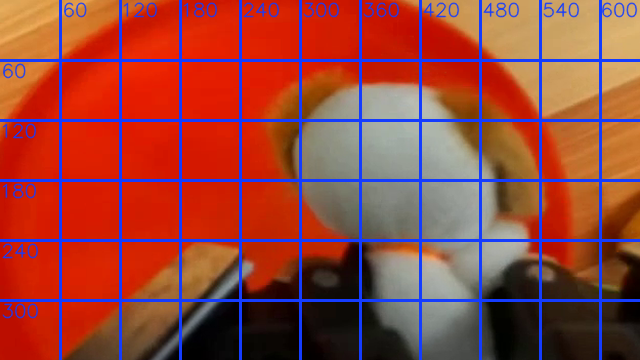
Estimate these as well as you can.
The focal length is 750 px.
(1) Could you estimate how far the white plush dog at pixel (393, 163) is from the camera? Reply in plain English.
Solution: About 14.7cm.
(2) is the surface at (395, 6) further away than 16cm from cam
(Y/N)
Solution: Y
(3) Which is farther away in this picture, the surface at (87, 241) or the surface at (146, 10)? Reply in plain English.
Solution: The surface at (87, 241) is further away.
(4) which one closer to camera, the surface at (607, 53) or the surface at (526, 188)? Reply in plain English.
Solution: It's the surface at (526, 188).
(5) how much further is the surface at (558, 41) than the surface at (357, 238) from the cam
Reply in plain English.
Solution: Looks like 8.0cm.
